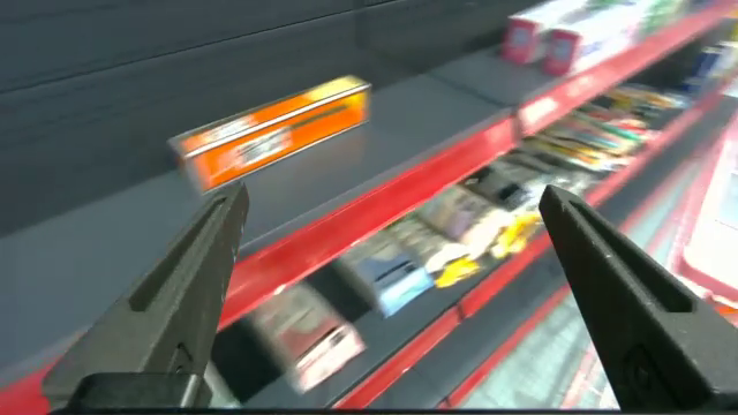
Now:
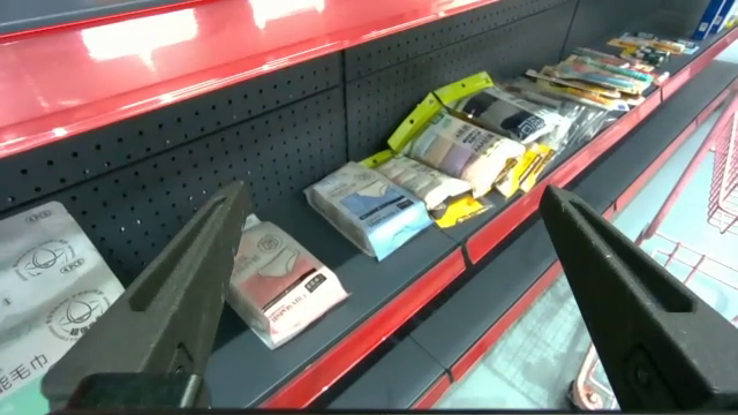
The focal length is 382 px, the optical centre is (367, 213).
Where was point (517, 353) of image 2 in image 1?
[509, 382]
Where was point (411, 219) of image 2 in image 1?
[415, 281]
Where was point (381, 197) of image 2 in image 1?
[391, 261]
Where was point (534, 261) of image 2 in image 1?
[528, 298]
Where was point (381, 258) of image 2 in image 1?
[388, 315]
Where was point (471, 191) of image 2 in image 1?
[467, 255]
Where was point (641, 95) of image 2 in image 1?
[628, 154]
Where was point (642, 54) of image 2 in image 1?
[635, 109]
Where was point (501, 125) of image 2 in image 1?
[494, 195]
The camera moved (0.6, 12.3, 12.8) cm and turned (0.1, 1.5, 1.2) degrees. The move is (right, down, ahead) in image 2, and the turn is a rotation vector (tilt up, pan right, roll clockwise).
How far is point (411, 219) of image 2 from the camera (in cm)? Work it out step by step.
In image 1: (415, 281)
Lens distortion: small
With the camera's turn undone = (415, 281) rotated by (-0.1, -1.5, -1.2) degrees = (406, 281)
Parallax in y = 281 - 219 = 62 px
Pixels from centre = 281 - 213 = 68 px
Depth = (focal length · move down - pixels from centre · move ahead) / parallax = (382 · 12.3 - 68 · 12.8) / 62 = (4698.6 - 870.4) / 62 = 3828.2 / 62 = 61.7 cm
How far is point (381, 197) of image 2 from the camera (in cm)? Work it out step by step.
In image 1: (391, 261)
Lens distortion: small
With the camera's turn undone = (391, 261) rotated by (-0.1, -1.5, -1.2) degrees = (382, 261)
Parallax in y = 261 - 197 = 64 px
Pixels from centre = 261 - 213 = 48 px
Depth = (focal length · move down - pixels from centre · move ahead) / parallax = (382 · 12.3 - 48 · 12.8) / 64 = (4698.6 - 614.4) / 64 = 4084.2 / 64 = 63.8 cm
